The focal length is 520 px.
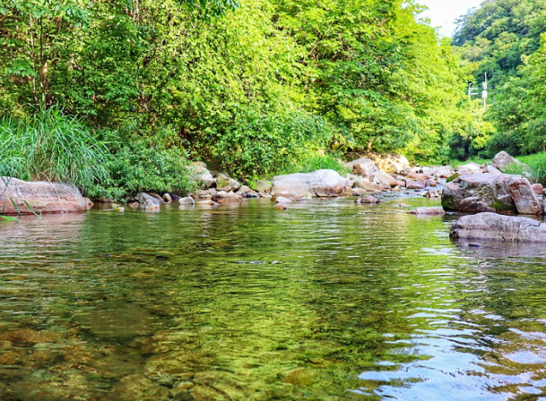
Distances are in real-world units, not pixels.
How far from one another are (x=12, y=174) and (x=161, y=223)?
312cm

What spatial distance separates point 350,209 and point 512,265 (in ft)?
19.1

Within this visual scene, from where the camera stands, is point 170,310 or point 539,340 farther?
point 170,310

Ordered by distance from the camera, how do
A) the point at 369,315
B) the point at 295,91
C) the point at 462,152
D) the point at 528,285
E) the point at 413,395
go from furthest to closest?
the point at 462,152 → the point at 295,91 → the point at 528,285 → the point at 369,315 → the point at 413,395

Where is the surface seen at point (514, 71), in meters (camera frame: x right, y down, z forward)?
(28.11, -15.11, 61.18)

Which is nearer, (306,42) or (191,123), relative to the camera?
(191,123)

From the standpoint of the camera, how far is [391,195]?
576 inches

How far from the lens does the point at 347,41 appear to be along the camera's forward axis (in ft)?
73.9

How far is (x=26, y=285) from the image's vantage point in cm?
324

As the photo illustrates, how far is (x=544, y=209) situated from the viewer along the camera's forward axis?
888 cm

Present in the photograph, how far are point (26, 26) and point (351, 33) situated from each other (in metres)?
14.2

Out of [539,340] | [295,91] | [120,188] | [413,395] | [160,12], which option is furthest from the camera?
[295,91]

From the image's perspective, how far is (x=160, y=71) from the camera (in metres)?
13.5

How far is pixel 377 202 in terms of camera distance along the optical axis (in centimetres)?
1188

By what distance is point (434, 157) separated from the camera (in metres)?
39.9

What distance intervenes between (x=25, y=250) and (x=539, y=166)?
1334 centimetres

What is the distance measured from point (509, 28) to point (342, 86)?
6180cm

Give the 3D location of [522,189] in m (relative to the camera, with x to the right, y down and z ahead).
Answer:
(4.33, -0.19, 9.12)

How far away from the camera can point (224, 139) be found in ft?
46.3

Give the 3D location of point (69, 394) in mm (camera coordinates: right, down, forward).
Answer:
(-659, 628, 1663)

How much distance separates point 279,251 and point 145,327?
2570 mm

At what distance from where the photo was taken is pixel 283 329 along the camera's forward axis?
2.42 meters

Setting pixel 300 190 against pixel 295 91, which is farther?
pixel 295 91
